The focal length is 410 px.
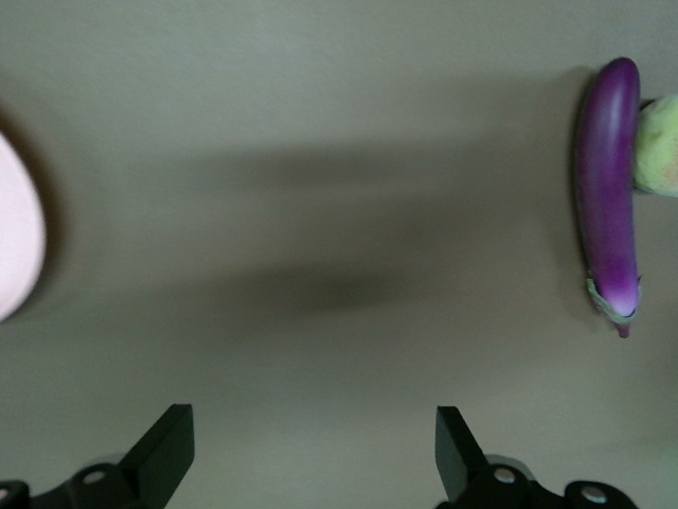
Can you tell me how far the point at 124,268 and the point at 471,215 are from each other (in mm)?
280

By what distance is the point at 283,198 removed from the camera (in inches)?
12.36

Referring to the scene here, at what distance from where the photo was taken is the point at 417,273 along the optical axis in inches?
13.88

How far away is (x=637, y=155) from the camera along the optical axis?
12.21 inches

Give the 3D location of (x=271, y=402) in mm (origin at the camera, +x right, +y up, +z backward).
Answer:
(-65, -131, -375)

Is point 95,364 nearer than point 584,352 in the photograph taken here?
Yes

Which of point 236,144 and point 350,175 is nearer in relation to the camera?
point 236,144

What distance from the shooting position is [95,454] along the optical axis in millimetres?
366

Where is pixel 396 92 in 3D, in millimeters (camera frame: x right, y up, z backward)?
(40, 122, -299)

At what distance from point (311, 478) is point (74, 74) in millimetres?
400

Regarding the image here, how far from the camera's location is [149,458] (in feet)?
0.380

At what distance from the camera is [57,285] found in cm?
31.0

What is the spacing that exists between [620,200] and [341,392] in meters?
0.283

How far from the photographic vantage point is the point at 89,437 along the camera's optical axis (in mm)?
360

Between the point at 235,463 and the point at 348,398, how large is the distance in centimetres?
12.7

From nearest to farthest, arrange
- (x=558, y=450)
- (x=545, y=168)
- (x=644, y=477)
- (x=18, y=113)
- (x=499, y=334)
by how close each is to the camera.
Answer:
(x=18, y=113) → (x=545, y=168) → (x=499, y=334) → (x=558, y=450) → (x=644, y=477)

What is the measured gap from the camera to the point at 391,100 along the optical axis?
0.986 feet
